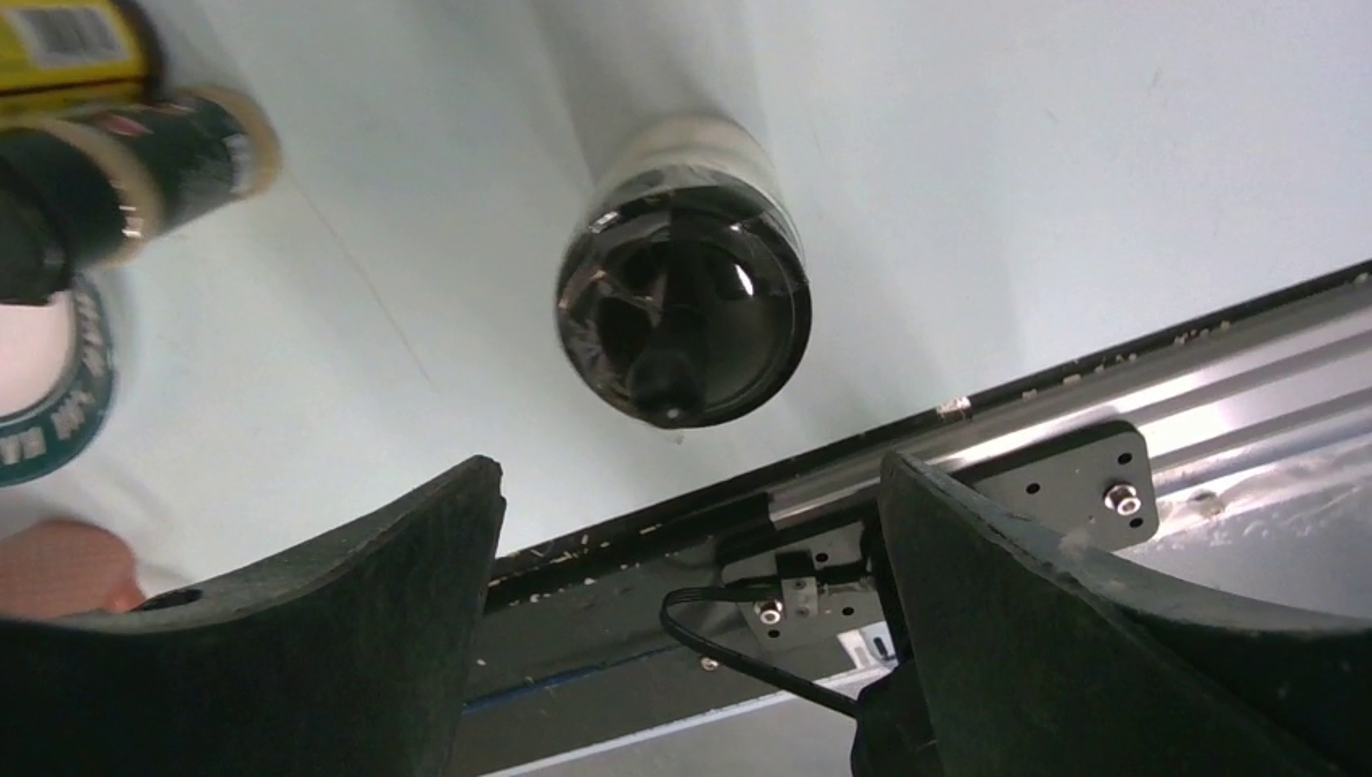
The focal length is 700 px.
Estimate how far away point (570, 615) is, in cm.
36.9
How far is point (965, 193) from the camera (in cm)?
25.9
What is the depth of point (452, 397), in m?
0.31
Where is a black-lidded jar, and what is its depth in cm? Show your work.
Location: (683, 290)
Edge pixels: (557, 317), (796, 237)
Size in the image = sqrt((796 - 557)^2 + (317 - 237)^2) = 252 px
Real size ≈ 5.8 cm
Distance = focal length * real size / size in the image = 700 * 5.8 / 252 = 16.1 cm
